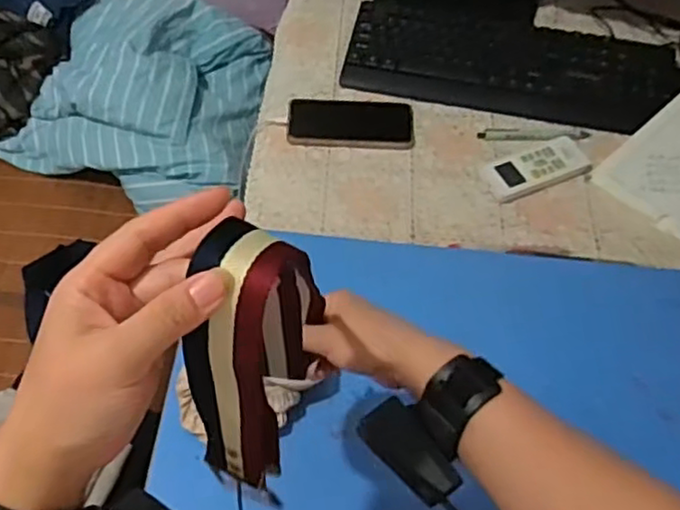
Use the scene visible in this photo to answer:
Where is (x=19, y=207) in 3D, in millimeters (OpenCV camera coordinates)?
(-603, -89, 1212)

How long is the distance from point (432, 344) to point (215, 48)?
3.359 feet

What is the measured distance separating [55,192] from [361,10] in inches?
25.76

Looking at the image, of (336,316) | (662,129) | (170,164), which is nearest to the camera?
(336,316)

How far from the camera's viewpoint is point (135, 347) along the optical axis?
0.854ft

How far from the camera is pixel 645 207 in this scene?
2.828 feet

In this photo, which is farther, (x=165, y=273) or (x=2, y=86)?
(x=2, y=86)

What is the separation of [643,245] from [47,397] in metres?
0.76

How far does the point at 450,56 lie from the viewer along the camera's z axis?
98.1 centimetres

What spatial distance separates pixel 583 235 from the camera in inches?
33.55

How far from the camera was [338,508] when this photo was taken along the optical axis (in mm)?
617

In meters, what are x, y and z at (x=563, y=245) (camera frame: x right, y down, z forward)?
(0.260, -0.008, 0.841)

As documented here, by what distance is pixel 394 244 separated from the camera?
0.83 meters

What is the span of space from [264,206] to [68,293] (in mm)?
575

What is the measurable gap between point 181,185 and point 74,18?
0.43 m

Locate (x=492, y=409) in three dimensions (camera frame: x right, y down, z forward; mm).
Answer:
(94, 98, 428)

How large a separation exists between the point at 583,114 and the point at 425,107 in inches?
8.10

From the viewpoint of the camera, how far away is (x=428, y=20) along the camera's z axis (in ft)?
3.35

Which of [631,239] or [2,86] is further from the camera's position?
[2,86]

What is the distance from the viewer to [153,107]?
1.20 metres

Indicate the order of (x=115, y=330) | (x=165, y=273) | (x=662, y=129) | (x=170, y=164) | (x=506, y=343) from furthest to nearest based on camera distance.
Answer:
1. (x=170, y=164)
2. (x=662, y=129)
3. (x=506, y=343)
4. (x=165, y=273)
5. (x=115, y=330)

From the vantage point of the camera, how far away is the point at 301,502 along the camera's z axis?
0.61 meters
